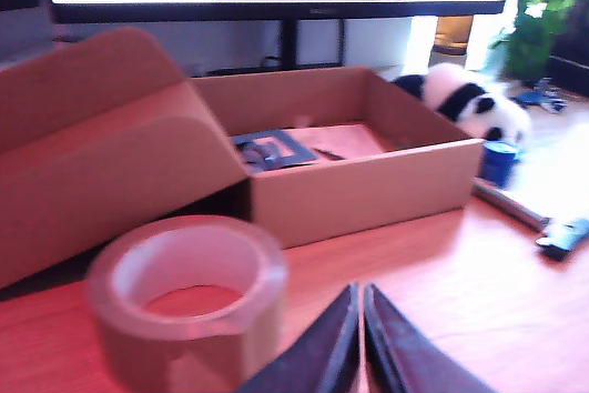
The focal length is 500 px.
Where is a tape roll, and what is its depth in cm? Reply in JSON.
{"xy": [160, 355], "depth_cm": 24.1}
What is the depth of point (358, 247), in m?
0.39
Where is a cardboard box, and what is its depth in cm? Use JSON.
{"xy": [103, 142], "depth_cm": 29.2}
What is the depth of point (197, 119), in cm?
30.7
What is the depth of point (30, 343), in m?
0.29
